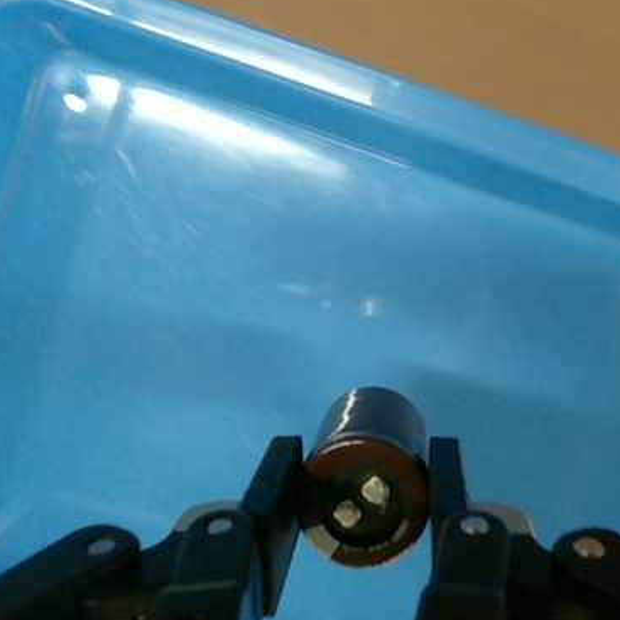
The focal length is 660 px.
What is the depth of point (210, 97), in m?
0.228
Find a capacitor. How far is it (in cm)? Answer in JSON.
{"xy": [367, 477], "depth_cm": 13.9}
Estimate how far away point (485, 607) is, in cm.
8.9
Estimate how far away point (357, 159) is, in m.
0.233
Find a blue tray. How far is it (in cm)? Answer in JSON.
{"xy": [164, 227], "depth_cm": 23.4}
